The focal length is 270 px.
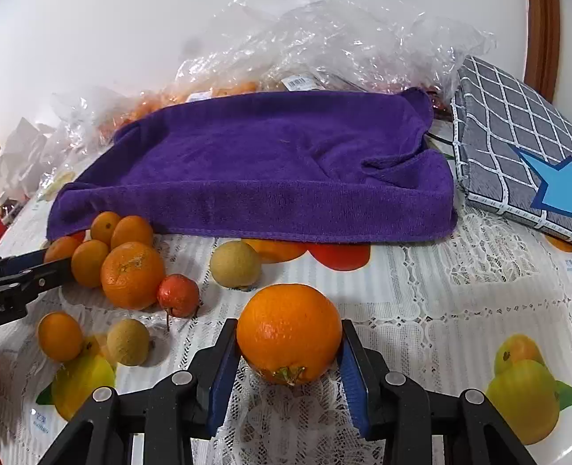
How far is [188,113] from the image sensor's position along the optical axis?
1.105ft

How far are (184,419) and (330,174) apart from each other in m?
0.191

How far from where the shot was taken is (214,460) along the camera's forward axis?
0.084 metres

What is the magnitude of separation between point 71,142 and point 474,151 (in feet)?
1.842

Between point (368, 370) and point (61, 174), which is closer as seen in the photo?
point (368, 370)

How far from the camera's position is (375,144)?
0.823 ft

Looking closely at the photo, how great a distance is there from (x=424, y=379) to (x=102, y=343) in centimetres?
18.1

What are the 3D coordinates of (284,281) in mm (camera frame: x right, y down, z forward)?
(-1, 28, 154)

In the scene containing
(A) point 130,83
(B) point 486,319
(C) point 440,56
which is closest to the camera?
(B) point 486,319

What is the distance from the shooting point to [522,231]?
6.07 inches

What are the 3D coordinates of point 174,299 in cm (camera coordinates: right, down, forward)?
(-5.9, 3.4, 13.2)

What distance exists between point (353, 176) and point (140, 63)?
0.517m

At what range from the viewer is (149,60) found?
1.383ft

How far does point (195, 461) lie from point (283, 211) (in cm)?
14.3

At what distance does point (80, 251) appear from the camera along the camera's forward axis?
0.153m

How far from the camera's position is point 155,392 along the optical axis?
0.203ft

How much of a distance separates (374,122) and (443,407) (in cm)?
28.2

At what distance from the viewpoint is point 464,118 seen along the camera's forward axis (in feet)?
0.768

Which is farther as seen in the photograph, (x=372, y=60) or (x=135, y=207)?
(x=372, y=60)

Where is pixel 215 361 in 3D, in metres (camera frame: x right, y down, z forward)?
(-0.024, 0.042, 0.081)

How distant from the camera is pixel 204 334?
0.133 metres

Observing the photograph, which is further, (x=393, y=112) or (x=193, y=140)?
(x=193, y=140)

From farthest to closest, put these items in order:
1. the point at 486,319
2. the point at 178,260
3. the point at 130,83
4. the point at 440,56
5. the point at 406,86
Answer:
the point at 130,83 > the point at 406,86 > the point at 440,56 > the point at 178,260 > the point at 486,319
